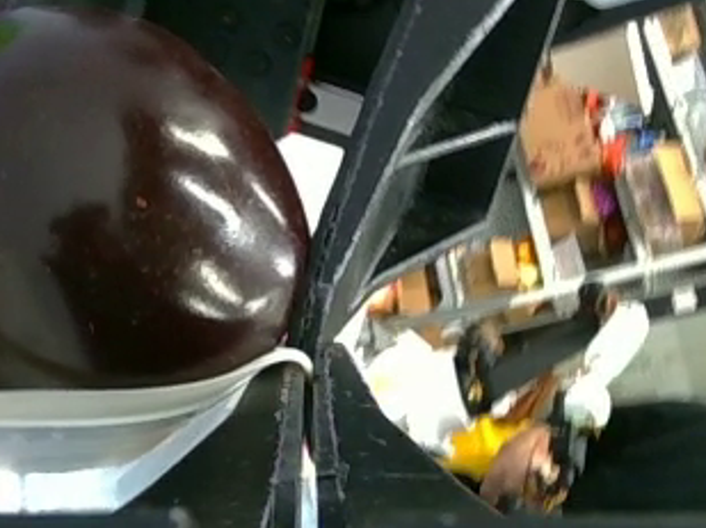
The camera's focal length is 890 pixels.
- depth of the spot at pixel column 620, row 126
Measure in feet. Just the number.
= 10.7
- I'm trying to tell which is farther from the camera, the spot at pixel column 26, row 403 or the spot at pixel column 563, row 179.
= spot at pixel column 563, row 179
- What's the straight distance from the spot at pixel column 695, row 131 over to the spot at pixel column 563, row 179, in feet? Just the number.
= 1.6
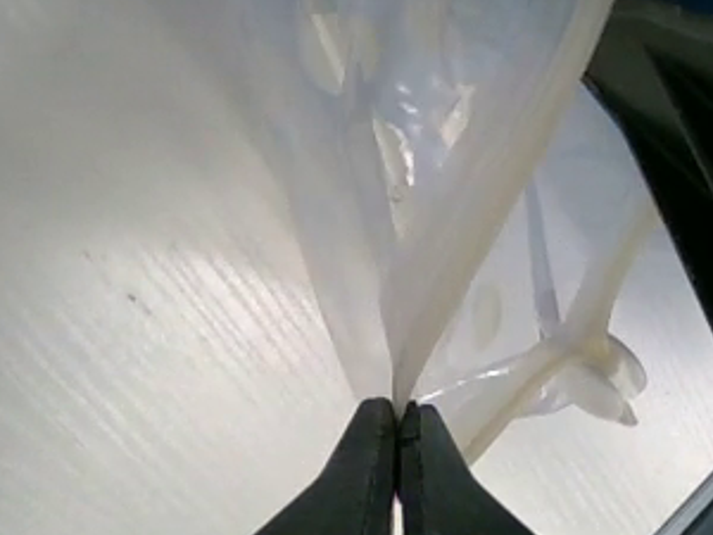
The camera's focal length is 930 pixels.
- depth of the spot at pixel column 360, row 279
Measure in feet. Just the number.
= 0.9
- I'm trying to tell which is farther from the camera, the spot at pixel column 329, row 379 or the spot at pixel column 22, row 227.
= spot at pixel column 329, row 379
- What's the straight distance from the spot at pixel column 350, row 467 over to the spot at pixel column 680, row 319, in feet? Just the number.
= 0.8
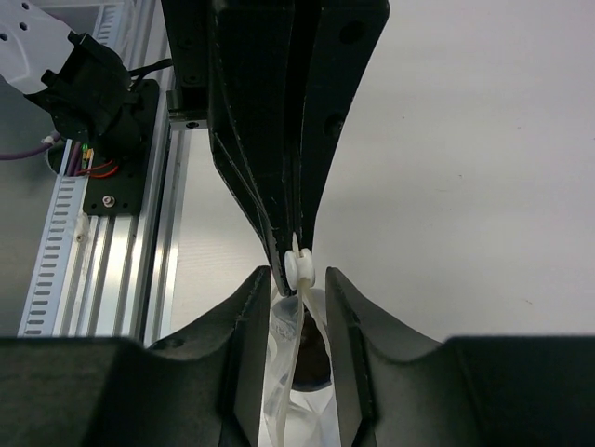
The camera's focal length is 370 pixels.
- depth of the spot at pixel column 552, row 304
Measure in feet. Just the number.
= 1.3
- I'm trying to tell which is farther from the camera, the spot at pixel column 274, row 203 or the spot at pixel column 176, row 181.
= spot at pixel column 176, row 181
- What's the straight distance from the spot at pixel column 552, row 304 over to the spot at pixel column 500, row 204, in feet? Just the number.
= 0.4
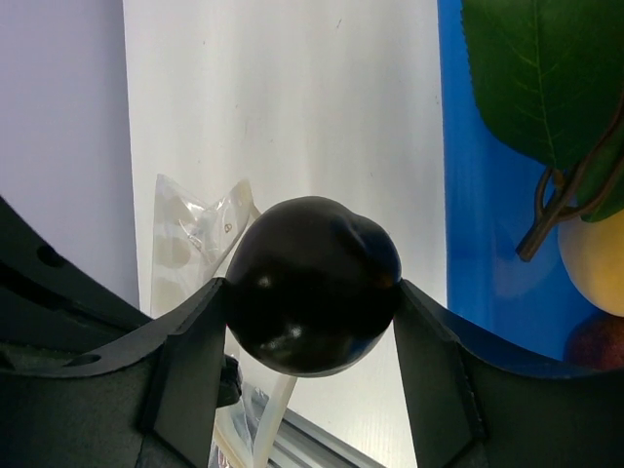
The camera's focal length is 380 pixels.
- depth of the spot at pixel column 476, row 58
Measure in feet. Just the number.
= 0.4
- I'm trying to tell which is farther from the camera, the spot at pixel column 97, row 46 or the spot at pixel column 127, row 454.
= spot at pixel column 97, row 46
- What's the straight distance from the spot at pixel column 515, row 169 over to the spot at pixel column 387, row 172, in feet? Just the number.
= 0.6
